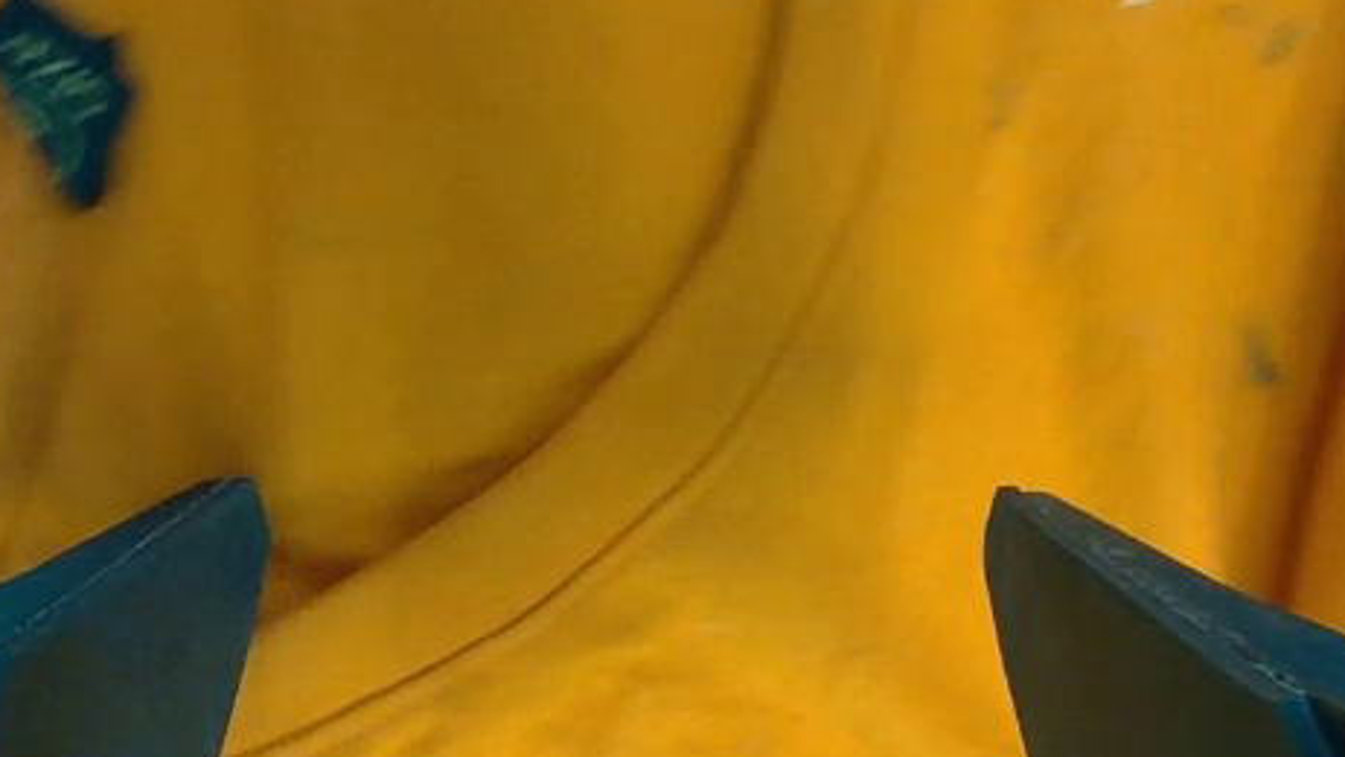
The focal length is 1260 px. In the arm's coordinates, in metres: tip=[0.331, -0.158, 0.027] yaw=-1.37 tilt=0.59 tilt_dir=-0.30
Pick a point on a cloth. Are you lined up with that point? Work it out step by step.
Cloth: at (895, 82)
Going straight down, the gripper lands at: (581, 463)
Offset right in the picture: about 0.040 m
Offset up in the picture: about 0.048 m
Picture right, in the arm's axes = (cos(yaw), sin(yaw)) = (cos(-1.37), sin(-1.37)) = (0.199, -0.980)
Picture up, in the arm's axes = (-sin(yaw), cos(yaw)) = (0.980, 0.199)
Move = offset right * picture right + offset up * picture up = 0.040 * (0.199, -0.980) + 0.048 * (0.980, 0.199) = (0.055, -0.030) m
Goal = tip + move = (0.331, -0.158) + (0.055, -0.030) = (0.386, -0.188) m
Distance to move = sqrt(0.055^2 + (-0.030)^2) = 0.063 m
Lined up (within 0.02 m)? 0.063 >= 0.02, so no
